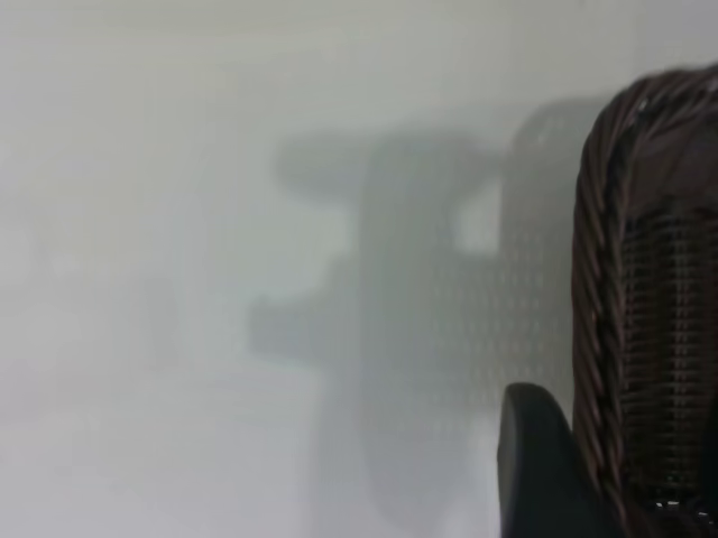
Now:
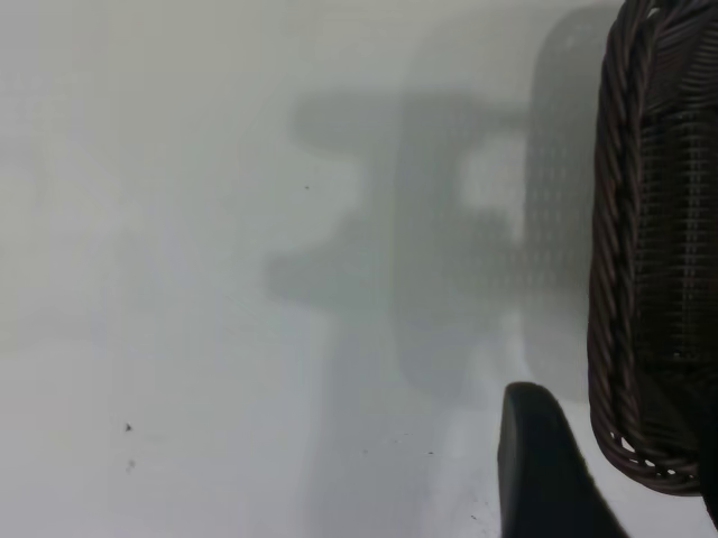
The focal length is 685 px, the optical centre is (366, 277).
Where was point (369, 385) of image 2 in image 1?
[329, 515]
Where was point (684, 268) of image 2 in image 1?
[675, 385]
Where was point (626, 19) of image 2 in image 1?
[604, 131]
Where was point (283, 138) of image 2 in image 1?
[233, 239]
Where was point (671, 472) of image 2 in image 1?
out of view
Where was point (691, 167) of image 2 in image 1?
[677, 275]
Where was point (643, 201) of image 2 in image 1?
[627, 310]
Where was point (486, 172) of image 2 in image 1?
[455, 276]
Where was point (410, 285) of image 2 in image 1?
[374, 400]
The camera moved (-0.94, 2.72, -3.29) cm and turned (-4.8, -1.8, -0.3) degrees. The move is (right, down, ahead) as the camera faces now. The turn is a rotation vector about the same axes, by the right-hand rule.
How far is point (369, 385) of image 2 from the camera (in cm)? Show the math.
Same point in image 1: (329, 515)
Lens distortion: small
With the camera's turn undone = (329, 515) rotated by (4.8, 1.8, 0.3) degrees = (350, 452)
Shift in y = 452 - 385 = 67 px
Pixels from centre = 452 - 277 = 175 px
Depth = (focal length * move down - pixels from centre * move ahead) / shift = (685 * 2.72 - 175 * (-3.29)) / 67 = (1863.2 - (-575.75)) / 67 = 2438.95 / 67 = 36.4 cm
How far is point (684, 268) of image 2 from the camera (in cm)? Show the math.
Same point in image 1: (675, 385)
Lens distortion: small
With the camera's turn undone = (675, 385) rotated by (4.8, 1.8, 0.3) degrees = (698, 330)
Shift in y = 330 - 268 = 62 px
Pixels from centre = 330 - 277 = 53 px
Depth = (focal length * move down - pixels from centre * move ahead) / shift = (685 * 2.72 - 53 * (-3.29)) / 62 = (1863.2 - (-174.37)) / 62 = 2037.57 / 62 = 32.9 cm
